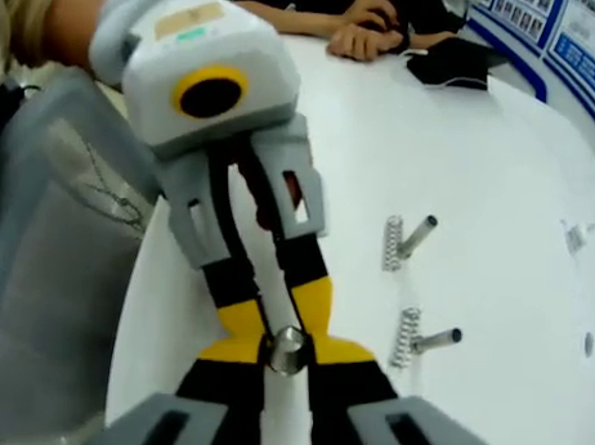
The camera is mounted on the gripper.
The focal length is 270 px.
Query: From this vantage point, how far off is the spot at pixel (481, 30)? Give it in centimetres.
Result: 218.9cm.
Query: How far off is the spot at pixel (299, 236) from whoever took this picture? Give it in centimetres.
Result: 12.9cm.
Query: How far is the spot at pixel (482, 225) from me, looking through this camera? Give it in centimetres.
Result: 26.9cm.
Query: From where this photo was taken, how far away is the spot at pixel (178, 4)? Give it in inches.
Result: 2.8in.
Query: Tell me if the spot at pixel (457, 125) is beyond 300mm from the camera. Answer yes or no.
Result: Yes.
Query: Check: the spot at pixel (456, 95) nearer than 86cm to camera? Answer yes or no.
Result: Yes.
